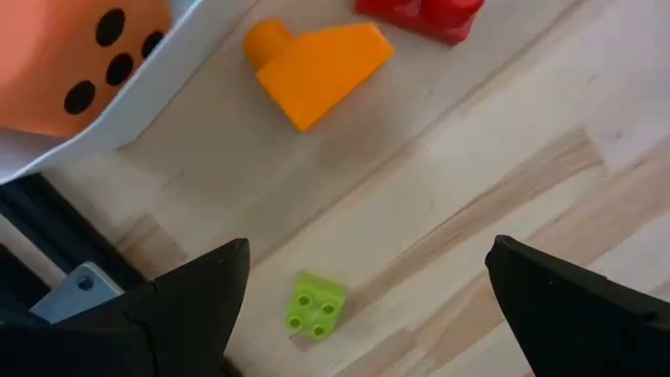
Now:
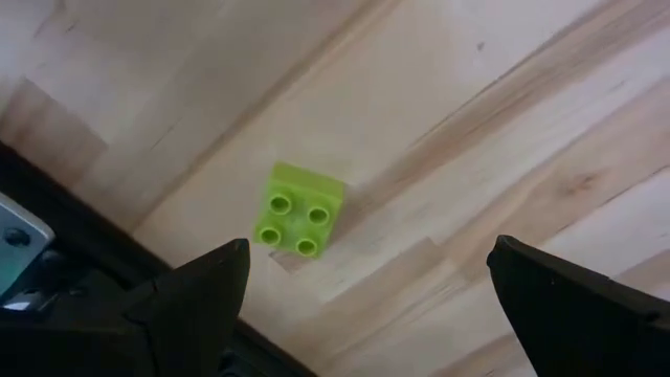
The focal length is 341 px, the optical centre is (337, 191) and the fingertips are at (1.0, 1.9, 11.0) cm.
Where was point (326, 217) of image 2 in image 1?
[333, 310]
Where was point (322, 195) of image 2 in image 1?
[332, 295]
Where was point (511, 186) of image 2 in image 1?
[458, 292]
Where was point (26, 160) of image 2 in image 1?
[129, 264]
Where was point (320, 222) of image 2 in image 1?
[329, 314]
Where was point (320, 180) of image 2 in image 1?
[331, 285]
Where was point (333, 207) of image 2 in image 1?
[338, 304]
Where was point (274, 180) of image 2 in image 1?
[301, 284]
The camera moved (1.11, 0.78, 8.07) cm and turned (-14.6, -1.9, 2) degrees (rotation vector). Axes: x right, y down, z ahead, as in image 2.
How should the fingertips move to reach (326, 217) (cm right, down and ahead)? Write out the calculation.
Match in image 1: (333, 310)
Lens distortion: small
Corrected for the turn = (333, 310) rotated by (14.6, 1.9, -2) degrees = (347, 219)
Shift in x = 347 − 326 = 21 px
Pixels from centre = 347 − 337 = 10 px
Depth = (focal length × move right − pixels from centre × move ahead) / shift = (341 × 1.11 − 10 × 8.07) / 21 = (378.51 − 80.7) / 21 = 297.81 / 21 = 14.2 cm
Right of the camera = (x − centre x) × depth / focal length = (326 − 337) × 14.2 / 341 = -0.5 cm
Down from the camera = (y − centre y) × depth / focal length = (217 − 191) × 14.2 / 341 = 1.1 cm
From the fingertips = (right, down, depth) − fingertips = (-0.5, 1.1, 14.2) − (1.0, 1.9, 11.0) = (-1.5, -0.8, 3.2) cm
Between the fingers? no
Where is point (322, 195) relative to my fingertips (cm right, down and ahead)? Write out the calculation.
Match in image 1: (332, 295)
Lens distortion: small
Corrected for the turn = (332, 295) rotated by (14.6, 1.9, -2) degrees = (345, 205)
Shift in x = 345 − 322 = 23 px
Pixels from centre = 345 − 337 = 8 px
Depth = (focal length × move right − pixels from centre × move ahead) / shift = (341 × 1.11 − 8 × 8.07) / 23 = (378.51 − 64.56) / 23 = 313.95 / 23 = 13.7 cm
Right of the camera = (x − centre x) × depth / focal length = (322 − 337) × 13.7 / 341 = -0.6 cm
Down from the camera = (y − centre y) × depth / focal length = (195 − 191) × 13.7 / 341 = 0.2 cm
From the fingertips = (right, down, depth) − fingertips = (-0.6, 0.2, 13.7) − (1.0, 1.9, 11.0) = (-1.6, -1.7, 2.7) cm
Between the fingers? no
